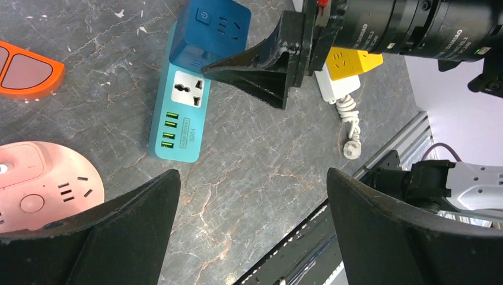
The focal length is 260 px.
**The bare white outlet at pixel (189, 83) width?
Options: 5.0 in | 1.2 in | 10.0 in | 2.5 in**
1.2 in

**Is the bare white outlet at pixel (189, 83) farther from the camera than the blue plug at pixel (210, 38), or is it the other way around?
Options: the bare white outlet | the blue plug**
the bare white outlet

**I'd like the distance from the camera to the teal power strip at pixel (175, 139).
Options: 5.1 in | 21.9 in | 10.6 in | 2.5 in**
10.6 in

